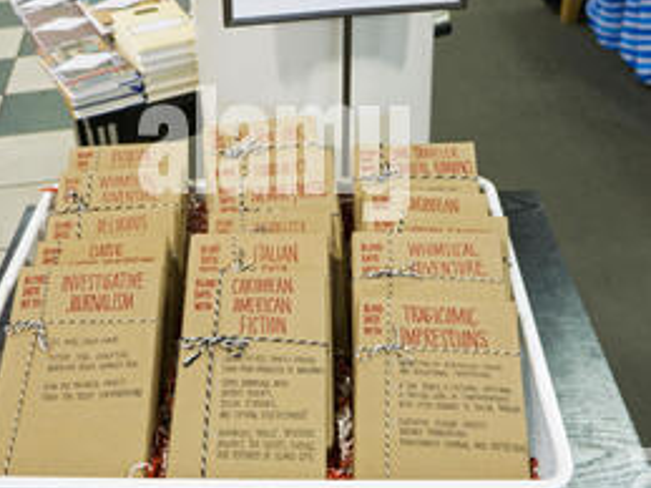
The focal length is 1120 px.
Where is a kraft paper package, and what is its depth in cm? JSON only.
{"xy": [252, 376], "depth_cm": 86.5}
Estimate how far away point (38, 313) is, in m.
0.904
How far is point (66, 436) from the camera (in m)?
0.850
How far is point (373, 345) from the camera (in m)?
0.874
